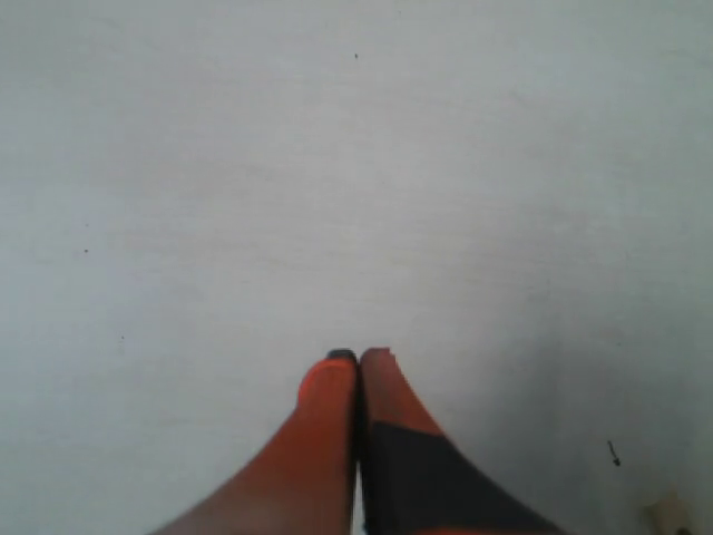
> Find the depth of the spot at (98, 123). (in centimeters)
24.0 centimeters from the camera.
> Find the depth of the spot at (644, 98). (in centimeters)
29.8 centimeters from the camera.
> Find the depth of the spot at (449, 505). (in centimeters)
6.4 centimeters from the camera.
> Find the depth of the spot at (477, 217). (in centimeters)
27.0 centimeters from the camera.
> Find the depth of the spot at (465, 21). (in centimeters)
28.1 centimeters from the camera.
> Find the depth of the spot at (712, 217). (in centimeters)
29.8 centimeters from the camera.
